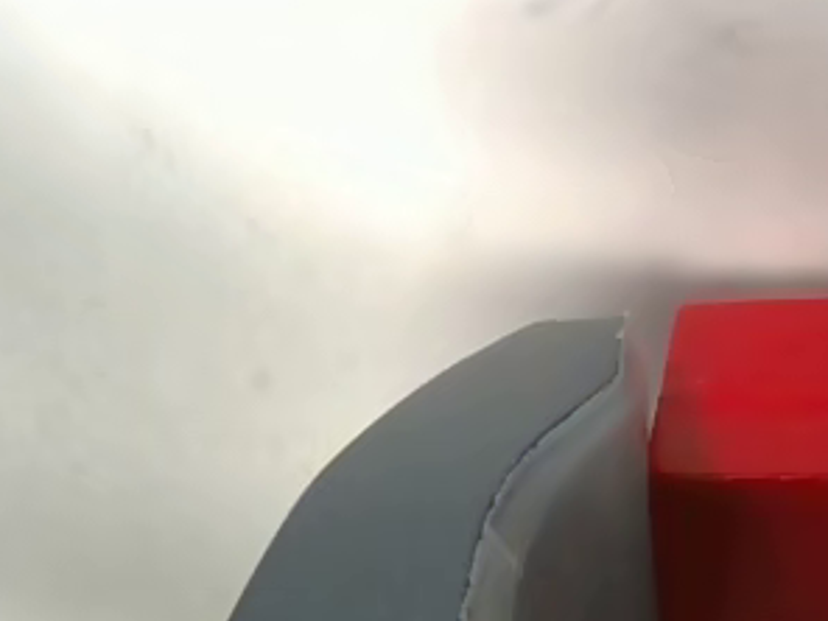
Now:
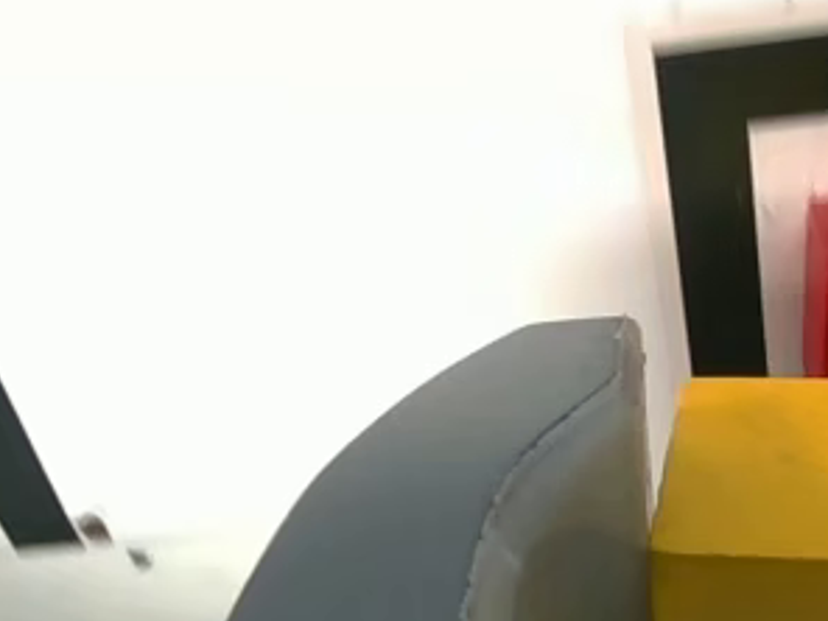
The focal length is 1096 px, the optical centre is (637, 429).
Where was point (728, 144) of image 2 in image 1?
out of view
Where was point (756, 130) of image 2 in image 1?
out of view
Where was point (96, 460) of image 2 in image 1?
out of view
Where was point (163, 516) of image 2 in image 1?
out of view
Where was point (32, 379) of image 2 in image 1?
out of view
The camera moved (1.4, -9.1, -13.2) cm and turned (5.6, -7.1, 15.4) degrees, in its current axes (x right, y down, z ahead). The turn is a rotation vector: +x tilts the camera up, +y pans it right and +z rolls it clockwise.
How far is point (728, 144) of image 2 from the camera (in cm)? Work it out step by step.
Same point in image 1: out of view, so can't triangulate
Estimated depth ≈ 23.2 cm
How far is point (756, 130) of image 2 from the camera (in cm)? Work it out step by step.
Same point in image 1: out of view, so can't triangulate
Estimated depth ≈ 23.1 cm
